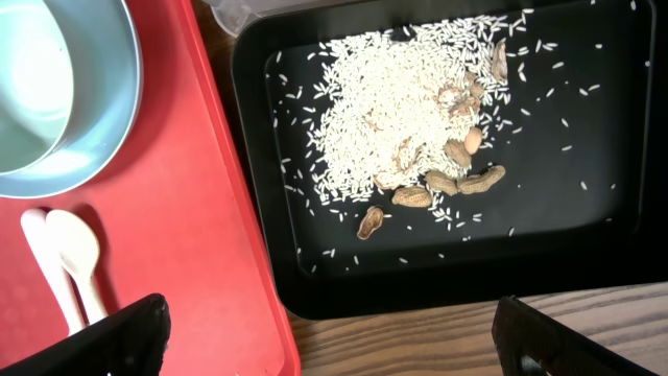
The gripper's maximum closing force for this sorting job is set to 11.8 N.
Input: Determine if the end effector, advanced 2.8 in along its pointing direction, would still be short of the black tray at (604, 209). Answer yes or no.
Output: yes
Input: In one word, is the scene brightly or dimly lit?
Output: Brightly
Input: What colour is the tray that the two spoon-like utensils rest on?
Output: Red
Input: What's the left/right, up/down, in/out move that gets the jaws onto the rice at (386, 115)? Roughly is fine.
Output: right 1 in, then up 1 in, then forward 6 in
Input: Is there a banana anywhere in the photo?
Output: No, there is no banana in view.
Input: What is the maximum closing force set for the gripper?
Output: 11.8 N
Input: Compute the lateral displacement of the black tray at (604, 209) from the center of the fingertips. Roughly is fine.
Output: right 8 in
